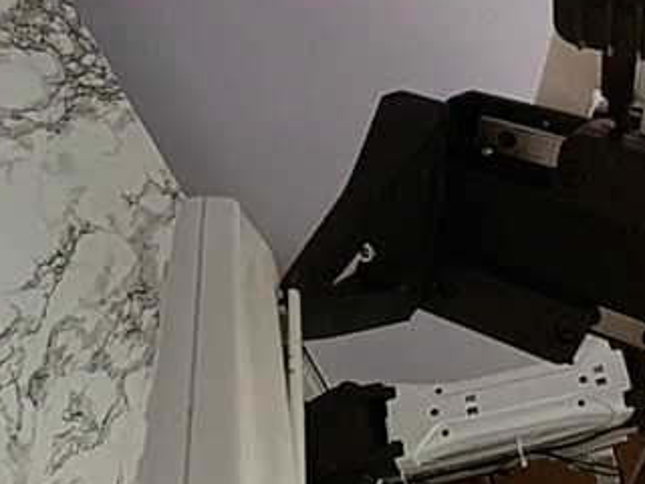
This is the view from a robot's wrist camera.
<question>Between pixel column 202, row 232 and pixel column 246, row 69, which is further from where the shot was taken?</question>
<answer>pixel column 246, row 69</answer>
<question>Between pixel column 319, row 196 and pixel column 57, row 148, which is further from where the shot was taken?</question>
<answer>pixel column 319, row 196</answer>
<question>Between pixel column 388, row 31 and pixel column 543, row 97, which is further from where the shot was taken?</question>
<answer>pixel column 388, row 31</answer>
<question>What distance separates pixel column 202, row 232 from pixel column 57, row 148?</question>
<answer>about 16.5 in</answer>
